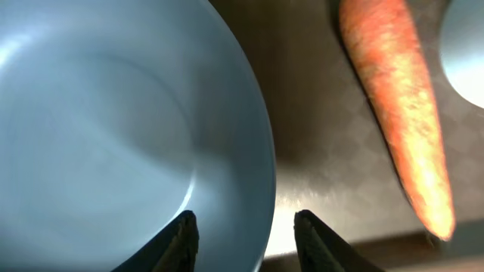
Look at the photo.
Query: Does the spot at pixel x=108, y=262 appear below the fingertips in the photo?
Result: yes
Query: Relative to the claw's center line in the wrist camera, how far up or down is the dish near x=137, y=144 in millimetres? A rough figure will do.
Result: 8 up
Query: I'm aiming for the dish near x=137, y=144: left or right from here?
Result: left
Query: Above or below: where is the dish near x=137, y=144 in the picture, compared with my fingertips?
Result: above
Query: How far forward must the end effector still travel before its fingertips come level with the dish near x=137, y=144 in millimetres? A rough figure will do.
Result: 50
